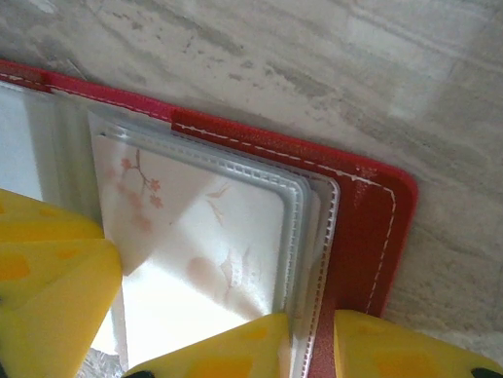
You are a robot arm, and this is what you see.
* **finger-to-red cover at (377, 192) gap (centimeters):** 4.0
